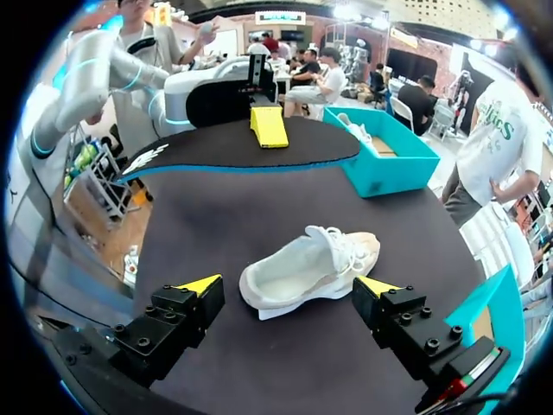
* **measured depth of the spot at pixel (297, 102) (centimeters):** 204.6
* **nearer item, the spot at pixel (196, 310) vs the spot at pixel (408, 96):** spot at pixel (196, 310)
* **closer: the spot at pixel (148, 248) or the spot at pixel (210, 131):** spot at pixel (210, 131)
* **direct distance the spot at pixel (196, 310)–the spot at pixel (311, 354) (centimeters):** 29.4
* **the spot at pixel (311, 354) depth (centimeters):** 25.5
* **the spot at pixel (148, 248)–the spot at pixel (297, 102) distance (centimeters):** 231.0
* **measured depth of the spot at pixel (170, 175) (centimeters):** 57.3
